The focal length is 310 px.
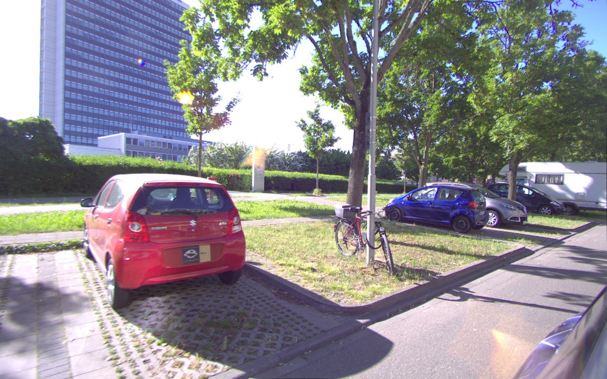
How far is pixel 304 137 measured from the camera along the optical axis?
23090 mm

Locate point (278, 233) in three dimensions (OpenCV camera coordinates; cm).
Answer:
(-51, 111, 752)

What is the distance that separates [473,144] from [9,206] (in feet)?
122

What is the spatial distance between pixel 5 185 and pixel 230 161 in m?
32.6

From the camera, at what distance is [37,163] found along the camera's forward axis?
42.4ft

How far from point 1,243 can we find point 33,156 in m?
9.89

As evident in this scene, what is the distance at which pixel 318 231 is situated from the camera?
338 inches

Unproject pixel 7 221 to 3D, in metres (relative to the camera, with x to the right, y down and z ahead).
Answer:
(-6.25, 0.74, 6.72)

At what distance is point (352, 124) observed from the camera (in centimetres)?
2181

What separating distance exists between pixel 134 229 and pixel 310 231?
17.8 feet

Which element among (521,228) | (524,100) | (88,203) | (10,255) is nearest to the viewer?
(88,203)

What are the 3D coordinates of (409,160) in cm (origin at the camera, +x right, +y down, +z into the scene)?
(1350, -303, 3843)

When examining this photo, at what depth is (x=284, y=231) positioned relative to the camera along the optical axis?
8.03 metres

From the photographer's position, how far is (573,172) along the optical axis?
17.7 metres

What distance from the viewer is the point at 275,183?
2460 centimetres

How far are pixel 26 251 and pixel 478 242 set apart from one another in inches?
371

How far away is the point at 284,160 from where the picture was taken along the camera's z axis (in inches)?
2130

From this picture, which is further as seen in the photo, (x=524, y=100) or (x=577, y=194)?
(x=577, y=194)

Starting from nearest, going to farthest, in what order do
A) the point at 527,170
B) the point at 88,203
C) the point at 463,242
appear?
1. the point at 88,203
2. the point at 463,242
3. the point at 527,170

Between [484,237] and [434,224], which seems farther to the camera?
[434,224]

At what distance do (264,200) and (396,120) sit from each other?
1103 centimetres

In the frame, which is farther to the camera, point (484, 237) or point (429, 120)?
point (429, 120)

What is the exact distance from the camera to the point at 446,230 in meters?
9.41
